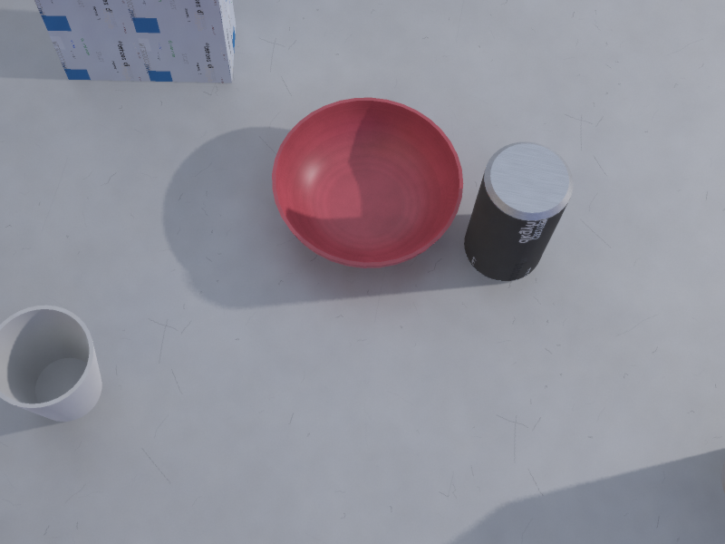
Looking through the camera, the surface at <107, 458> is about 73.3 cm away.
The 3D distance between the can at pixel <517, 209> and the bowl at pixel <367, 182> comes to 17.9 cm.
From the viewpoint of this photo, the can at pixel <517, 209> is 69.2 cm away.
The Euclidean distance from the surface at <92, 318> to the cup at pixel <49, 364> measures 5.0 cm.
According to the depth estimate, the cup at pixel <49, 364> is 75.6 cm from the camera.
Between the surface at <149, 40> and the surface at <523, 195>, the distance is 35.0 cm.
